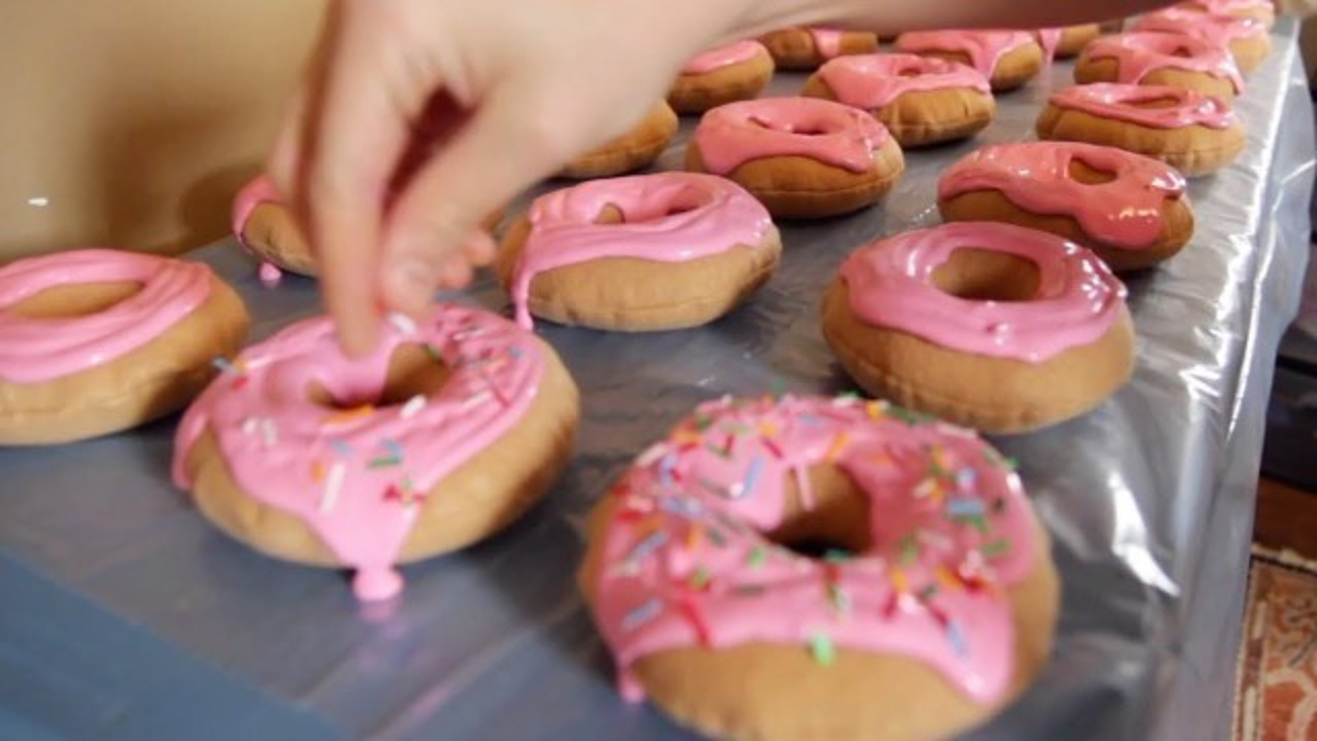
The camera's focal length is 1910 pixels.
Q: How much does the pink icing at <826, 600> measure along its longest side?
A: Roughly 0.105 m.
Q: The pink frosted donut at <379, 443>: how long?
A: Roughly 0.110 m.
